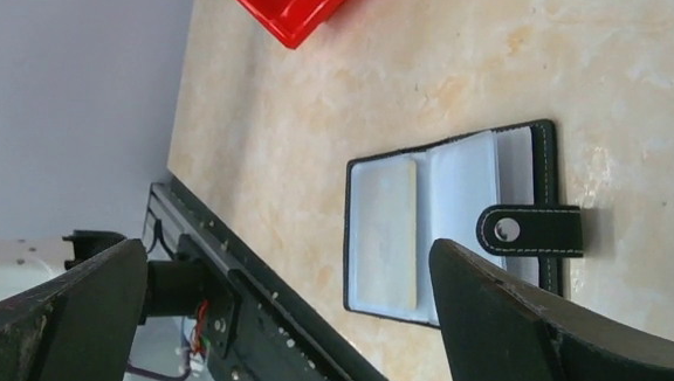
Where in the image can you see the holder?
(467, 221)

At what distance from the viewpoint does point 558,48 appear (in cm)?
23.8

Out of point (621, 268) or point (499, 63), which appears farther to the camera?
point (499, 63)

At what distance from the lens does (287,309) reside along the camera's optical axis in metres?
0.435

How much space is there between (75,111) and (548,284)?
71.8cm

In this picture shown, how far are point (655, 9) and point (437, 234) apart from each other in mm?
140

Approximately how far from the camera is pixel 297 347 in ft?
1.327

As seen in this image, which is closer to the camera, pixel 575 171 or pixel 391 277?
pixel 575 171

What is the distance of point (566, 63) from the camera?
23.4 centimetres

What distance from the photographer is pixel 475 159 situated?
0.248 meters

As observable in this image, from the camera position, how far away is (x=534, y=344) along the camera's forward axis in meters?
0.088

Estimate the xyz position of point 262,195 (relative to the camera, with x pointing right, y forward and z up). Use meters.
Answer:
(-0.072, 0.482, -0.005)

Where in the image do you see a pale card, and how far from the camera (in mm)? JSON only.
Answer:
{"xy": [385, 233], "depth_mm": 314}

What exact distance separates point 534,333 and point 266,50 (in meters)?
0.456

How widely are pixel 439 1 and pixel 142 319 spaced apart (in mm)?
418

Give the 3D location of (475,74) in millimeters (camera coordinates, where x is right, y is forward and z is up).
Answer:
(74, 278, 63)

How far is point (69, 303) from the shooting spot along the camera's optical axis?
0.094 metres

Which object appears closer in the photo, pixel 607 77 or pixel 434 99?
pixel 607 77

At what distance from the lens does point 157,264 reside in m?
0.537
